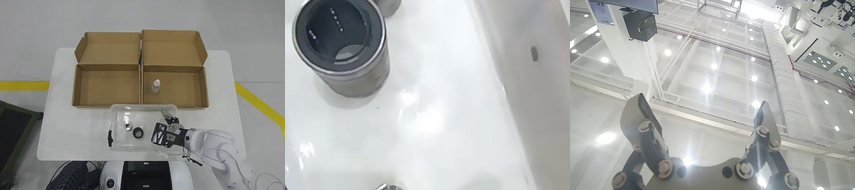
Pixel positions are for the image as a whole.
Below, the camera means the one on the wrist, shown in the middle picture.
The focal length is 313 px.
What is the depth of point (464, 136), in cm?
24.6
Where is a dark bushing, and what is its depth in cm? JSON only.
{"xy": [341, 45], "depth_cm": 23.5}
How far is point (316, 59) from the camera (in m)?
0.17
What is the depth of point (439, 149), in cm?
24.3
